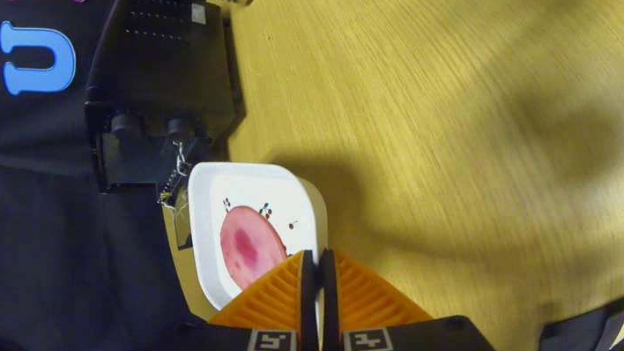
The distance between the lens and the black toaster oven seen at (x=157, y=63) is 10.9 inches.
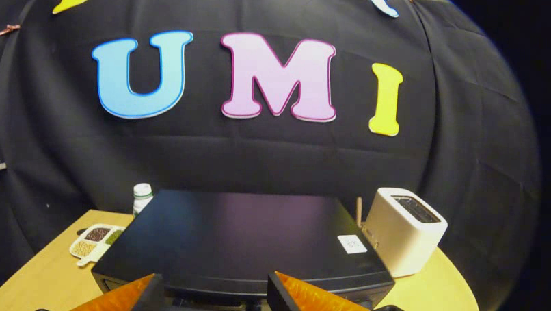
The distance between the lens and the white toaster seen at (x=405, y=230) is 15.5 inches.
